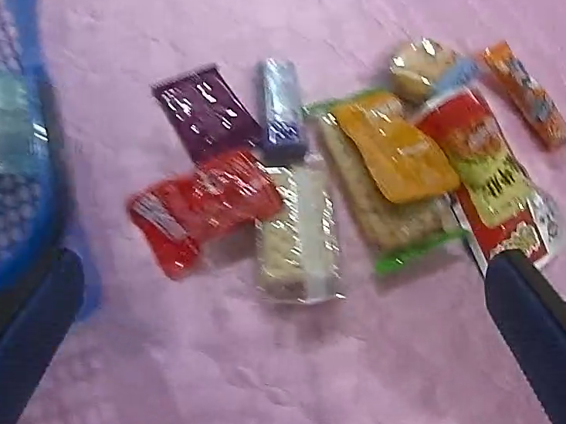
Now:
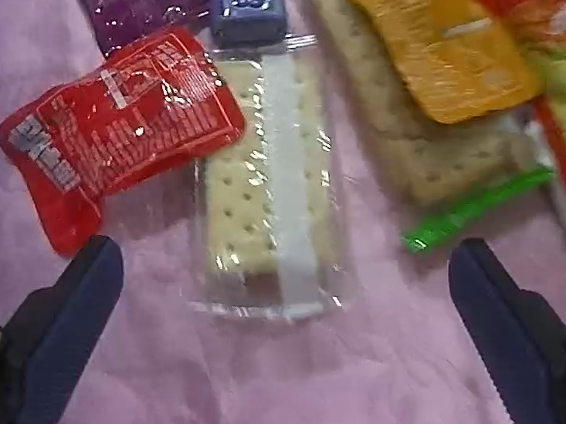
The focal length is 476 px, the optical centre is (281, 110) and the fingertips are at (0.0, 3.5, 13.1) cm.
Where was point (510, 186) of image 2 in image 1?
[440, 240]
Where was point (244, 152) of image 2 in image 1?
[282, 218]
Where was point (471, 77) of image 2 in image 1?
[415, 178]
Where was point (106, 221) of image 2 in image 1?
[202, 257]
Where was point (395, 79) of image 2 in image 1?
[369, 180]
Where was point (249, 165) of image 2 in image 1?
[286, 225]
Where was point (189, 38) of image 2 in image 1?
[249, 154]
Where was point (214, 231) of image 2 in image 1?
[267, 259]
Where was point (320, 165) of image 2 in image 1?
[327, 226]
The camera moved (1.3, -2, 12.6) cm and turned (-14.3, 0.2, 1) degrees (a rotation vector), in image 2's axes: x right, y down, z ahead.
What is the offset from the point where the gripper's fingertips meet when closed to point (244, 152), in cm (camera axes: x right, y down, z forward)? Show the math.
Match in image 1: (282, 218)
Lens distortion: small
With the camera's turn undone = (282, 218) rotated by (14.3, -0.2, -1) degrees = (281, 97)
Shift in y = 97 - 152 = -55 px
Pixels from centre = 97 - 110 = -13 px
Depth = (focal length * move down - pixels from centre * move ahead) / shift = (476 * (-2) - (-13) * 12.6) / (-55) = (-952 - (-163.8)) / (-55) = -788.2 / (-55) = 14.3 cm
Right of the camera = (x - centre x) * depth / focal length = (244 - 281) * 14.3 / 476 = -1.1 cm
Down from the camera = (y - centre y) * depth / focal length = (152 - 110) * 14.3 / 476 = 1.3 cm
From the fingertips = (right, down, depth) - fingertips = (-1.1, 1.3, 14.3) - (0.0, 3.5, 13.1) = (-1.1, -2.2, 1.2) cm
Between the fingers? no
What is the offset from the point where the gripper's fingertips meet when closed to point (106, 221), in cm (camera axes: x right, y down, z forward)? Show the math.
Match in image 1: (202, 257)
Lens distortion: significant, but it mostly cancels in the depth
With the camera's turn undone = (202, 257) rotated by (14.3, -0.2, -1) degrees = (205, 135)
Shift in x = 205 - 106 = 99 px
Pixels from centre = 205 - 281 = -76 px
Depth = (focal length * move right - pixels from centre * move ahead) / shift = (476 * 1.3 - (-76) * 12.6) / 99 = (618.8 - (-957.6)) / 99 = 1576.4 / 99 = 15.9 cm
Right of the camera ≈ -6.3 cm
Down from the camera ≈ 4.0 cm
From the fingertips = (right, down, depth) - fingertips = (-6.3, 4.0, 15.9) - (0.0, 3.5, 13.1) = (-6.3, 0.5, 2.8) cm
Between the fingers? no
